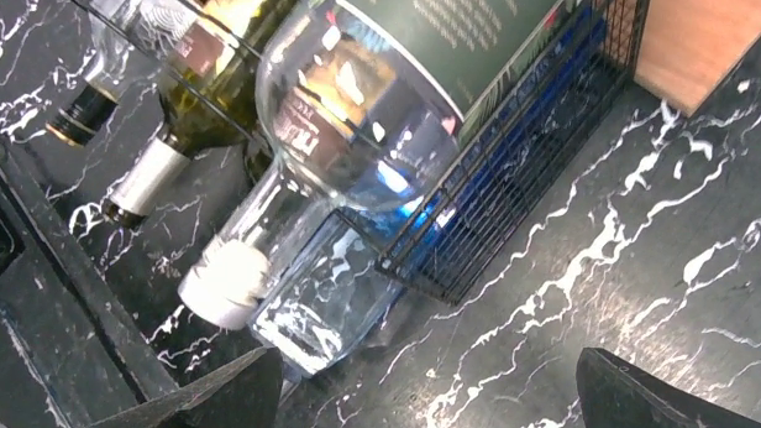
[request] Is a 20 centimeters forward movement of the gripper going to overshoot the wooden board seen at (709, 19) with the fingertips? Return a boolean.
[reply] false
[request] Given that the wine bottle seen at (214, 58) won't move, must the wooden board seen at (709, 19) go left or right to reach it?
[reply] left
